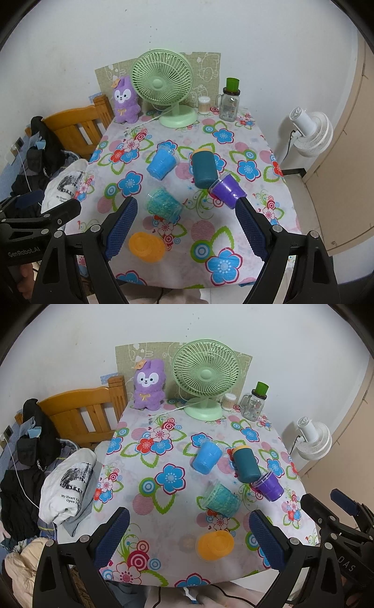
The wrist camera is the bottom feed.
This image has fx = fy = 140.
Using depth, how far is the blue cup at x=207, y=457 from the purple cup at x=269, y=486?
A: 38.6 centimetres
B: 19.0 centimetres
-> B
Range to the orange cup at x=215, y=545?
A: 23.3 centimetres
B: 47.4 centimetres
-> A
Determine whether the small white container at x=228, y=401 or the purple plush toy at x=148, y=385 is closer to the camera.
A: the purple plush toy
B: the small white container
-> A
Depth estimate for the green desk fan at x=206, y=374, please.
A: 25.2 centimetres
B: 35.9 centimetres
-> B
The surface at x=86, y=493 is how far from the camera?
A: 107.1 centimetres
B: 45.4 centimetres
C: 29.5 centimetres
D: 69.7 centimetres
-> B
What depth does the camera see the purple cup at x=269, y=486 at?
A: 9.3 centimetres
B: 4.8 centimetres
C: 34.6 centimetres
D: 17.9 centimetres
-> C
How far into the scene is the dark teal cup at x=246, y=465, counting from the camera?
A: 38.3 centimetres
B: 55.8 centimetres
-> A
Who's farther from the camera here, the green lid at x=262, y=388 or the blue cup at x=207, y=457?
A: the blue cup
B: the green lid
-> B
